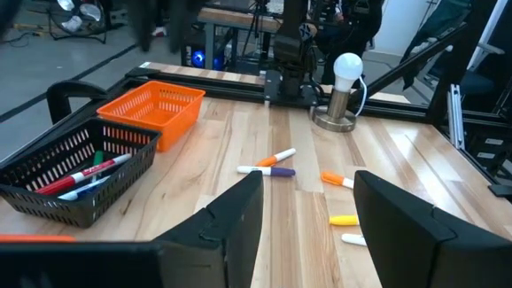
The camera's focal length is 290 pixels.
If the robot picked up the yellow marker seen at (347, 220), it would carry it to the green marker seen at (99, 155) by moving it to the left in the frame.
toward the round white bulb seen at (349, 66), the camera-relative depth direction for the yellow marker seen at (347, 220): farther
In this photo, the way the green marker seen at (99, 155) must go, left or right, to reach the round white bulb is right.
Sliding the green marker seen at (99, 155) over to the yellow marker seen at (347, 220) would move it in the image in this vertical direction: down.
